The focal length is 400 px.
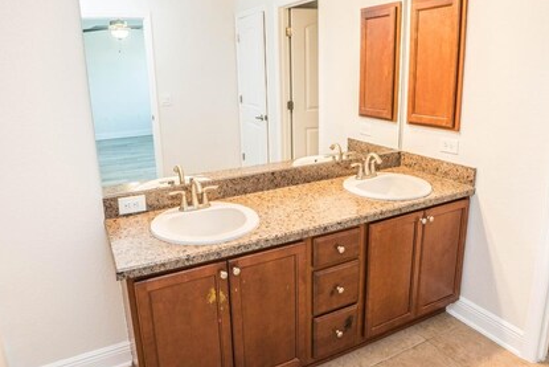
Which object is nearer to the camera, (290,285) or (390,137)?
(290,285)

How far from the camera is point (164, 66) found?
1.94 meters

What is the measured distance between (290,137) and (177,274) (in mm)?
1117

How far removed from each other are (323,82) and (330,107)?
0.52 feet

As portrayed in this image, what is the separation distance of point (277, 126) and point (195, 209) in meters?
0.71

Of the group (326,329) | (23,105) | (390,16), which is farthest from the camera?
(390,16)

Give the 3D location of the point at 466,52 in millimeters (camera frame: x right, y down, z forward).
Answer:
(996, -684, 2076)

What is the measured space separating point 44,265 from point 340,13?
1.98 metres

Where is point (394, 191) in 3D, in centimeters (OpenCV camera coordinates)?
(71, 4, 239)

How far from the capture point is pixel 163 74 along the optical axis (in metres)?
1.95

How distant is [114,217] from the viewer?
1.84 m

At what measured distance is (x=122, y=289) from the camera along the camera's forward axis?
1.78 meters

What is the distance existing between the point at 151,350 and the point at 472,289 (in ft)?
5.84

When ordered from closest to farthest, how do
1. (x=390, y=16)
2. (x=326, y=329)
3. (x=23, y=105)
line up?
(x=23, y=105)
(x=326, y=329)
(x=390, y=16)

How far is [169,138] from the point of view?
2007mm

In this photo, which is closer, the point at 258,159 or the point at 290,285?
the point at 290,285

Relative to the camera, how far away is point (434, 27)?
218 centimetres

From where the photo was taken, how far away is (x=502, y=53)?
6.31 ft

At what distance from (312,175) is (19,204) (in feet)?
4.78

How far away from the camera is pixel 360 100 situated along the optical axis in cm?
248

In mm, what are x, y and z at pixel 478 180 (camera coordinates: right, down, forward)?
(1088, -18, 2173)

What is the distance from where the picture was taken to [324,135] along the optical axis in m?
2.43

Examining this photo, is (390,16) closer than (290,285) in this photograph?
No
